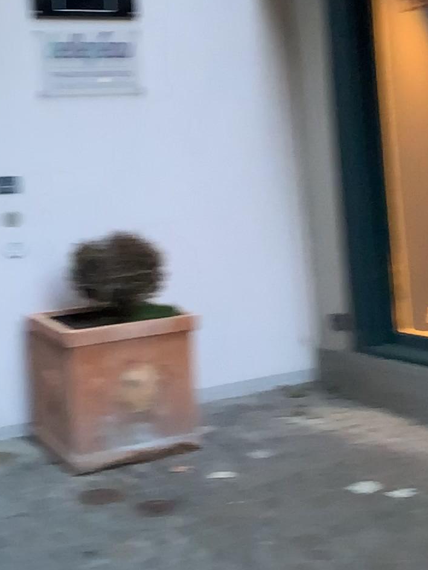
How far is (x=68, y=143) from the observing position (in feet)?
14.3

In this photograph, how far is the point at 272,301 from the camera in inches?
188

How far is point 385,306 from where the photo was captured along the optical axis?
4.62m

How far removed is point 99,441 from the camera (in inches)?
154

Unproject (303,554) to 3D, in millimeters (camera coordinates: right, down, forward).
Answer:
(268, 801, 2959)

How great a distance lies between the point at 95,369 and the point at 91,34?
5.22 feet

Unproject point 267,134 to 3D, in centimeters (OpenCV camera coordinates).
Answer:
(26, -74, 469)

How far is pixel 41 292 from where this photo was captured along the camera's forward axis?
437 centimetres

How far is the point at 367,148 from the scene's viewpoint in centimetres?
453

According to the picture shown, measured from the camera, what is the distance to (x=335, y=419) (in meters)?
4.26

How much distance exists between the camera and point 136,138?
449 centimetres

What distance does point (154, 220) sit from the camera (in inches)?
179

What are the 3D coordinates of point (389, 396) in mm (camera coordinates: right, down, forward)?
(769, 485, 4282)
